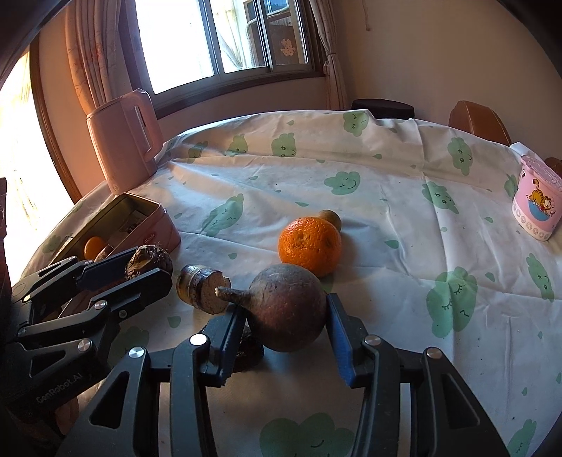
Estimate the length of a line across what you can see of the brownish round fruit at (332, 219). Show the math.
True size ≈ 2.1 cm
Opposite edges: (321, 211), (341, 225)
Size in pixels = √((341 − 321)² + (225 − 211)²) = 24 px
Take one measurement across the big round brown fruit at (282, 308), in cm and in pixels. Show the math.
True size ≈ 4.1 cm
Opposite edges: (248, 322), (324, 292)
Size in pixels = √((324 − 248)² + (322 − 292)²) = 82 px
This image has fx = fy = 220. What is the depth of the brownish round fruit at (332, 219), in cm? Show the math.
Distance = focal length × true size ÷ size in pixels = 220 × 2.1 ÷ 24 = 19.2 cm
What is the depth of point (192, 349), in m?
0.07
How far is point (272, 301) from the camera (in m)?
0.10
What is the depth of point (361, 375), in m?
0.06
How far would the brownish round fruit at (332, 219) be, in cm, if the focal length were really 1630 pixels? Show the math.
Distance = focal length × true size ÷ size in pixels = 1630 × 2.1 ÷ 24 = 142.6 cm
